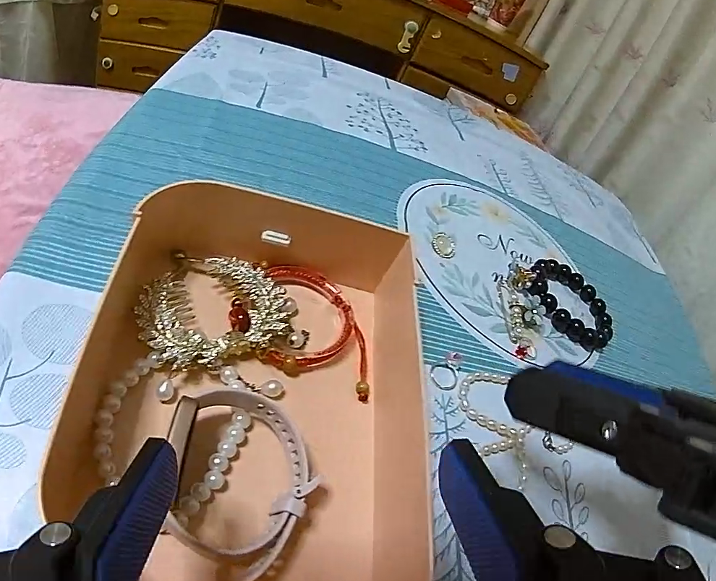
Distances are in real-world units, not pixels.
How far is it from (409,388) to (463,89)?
1117 mm

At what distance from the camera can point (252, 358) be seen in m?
0.20

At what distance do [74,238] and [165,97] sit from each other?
0.609 ft

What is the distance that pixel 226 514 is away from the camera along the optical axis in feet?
0.49

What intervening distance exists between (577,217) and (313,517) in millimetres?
474

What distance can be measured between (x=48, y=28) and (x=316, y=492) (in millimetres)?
1290

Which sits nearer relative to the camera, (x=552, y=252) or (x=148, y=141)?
(x=148, y=141)

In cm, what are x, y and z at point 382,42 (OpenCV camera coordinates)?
(7.8, -63.3, 101.0)

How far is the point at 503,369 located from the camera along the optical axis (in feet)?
0.87

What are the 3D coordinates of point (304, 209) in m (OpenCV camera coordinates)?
(-0.026, -0.040, 0.214)

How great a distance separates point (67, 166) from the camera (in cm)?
40.6

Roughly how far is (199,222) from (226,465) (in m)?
0.12

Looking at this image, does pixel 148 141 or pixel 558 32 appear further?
pixel 558 32

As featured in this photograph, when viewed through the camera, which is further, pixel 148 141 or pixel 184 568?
pixel 148 141

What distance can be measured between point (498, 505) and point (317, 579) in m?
0.10

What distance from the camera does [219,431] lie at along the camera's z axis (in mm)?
171

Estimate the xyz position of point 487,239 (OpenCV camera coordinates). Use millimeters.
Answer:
(108, -43, 360)

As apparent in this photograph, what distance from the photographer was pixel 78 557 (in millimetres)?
57

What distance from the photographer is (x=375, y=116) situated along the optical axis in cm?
44.0

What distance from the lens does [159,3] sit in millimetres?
896

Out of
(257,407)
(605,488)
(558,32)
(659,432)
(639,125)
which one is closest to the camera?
(659,432)

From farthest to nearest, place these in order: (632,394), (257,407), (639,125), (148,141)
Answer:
(639,125)
(148,141)
(257,407)
(632,394)

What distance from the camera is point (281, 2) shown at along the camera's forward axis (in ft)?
3.05
